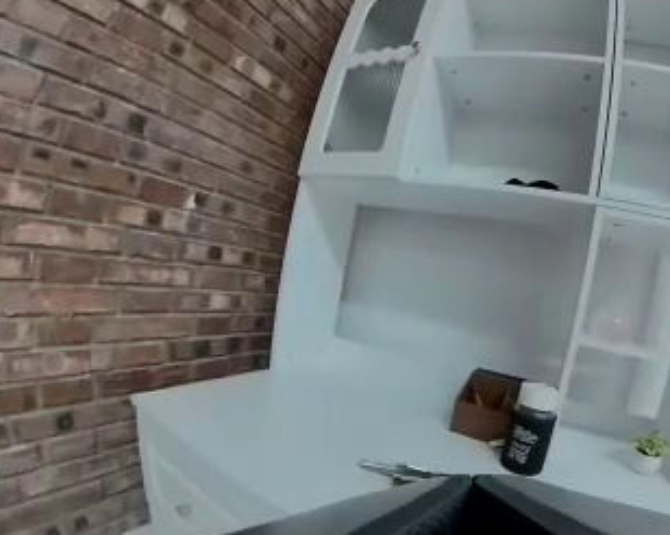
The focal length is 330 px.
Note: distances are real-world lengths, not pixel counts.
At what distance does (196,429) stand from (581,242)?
94.5 centimetres

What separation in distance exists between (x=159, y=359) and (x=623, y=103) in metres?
1.212

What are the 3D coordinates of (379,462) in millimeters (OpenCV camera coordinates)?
(52, 298, 456)

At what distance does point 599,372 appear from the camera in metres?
0.615

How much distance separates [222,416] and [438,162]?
74.8 centimetres

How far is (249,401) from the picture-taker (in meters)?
0.660

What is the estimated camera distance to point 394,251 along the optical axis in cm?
101.3

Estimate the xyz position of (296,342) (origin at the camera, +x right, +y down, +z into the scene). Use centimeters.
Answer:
(-10.9, 20.3, 92.6)

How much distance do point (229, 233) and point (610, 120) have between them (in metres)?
0.887

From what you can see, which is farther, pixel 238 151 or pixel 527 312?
pixel 238 151

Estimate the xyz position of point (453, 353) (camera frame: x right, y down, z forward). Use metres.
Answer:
(0.326, 0.244, 0.870)

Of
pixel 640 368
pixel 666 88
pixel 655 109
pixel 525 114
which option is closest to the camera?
pixel 666 88

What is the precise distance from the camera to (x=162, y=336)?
76.7cm

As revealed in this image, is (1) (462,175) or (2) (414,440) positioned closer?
(2) (414,440)

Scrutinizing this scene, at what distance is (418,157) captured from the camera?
28.95 inches

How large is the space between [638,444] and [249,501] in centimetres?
65.7

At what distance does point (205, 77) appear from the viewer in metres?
0.746

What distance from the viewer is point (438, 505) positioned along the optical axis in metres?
0.074

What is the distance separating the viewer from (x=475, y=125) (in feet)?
2.779

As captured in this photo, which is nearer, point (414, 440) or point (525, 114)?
point (414, 440)

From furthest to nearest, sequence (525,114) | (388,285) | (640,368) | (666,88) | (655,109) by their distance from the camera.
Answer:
(388,285) > (525,114) > (640,368) > (655,109) > (666,88)

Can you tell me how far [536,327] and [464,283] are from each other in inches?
9.38

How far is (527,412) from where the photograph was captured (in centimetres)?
43.0
